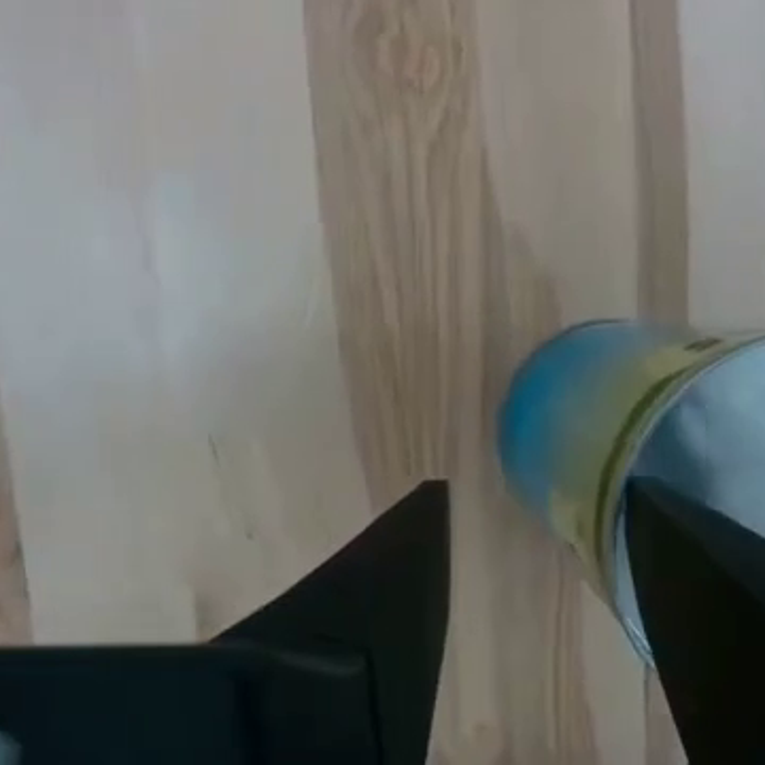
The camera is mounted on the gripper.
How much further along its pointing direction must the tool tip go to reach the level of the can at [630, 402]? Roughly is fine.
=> 1 cm
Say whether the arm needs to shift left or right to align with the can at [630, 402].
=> Right
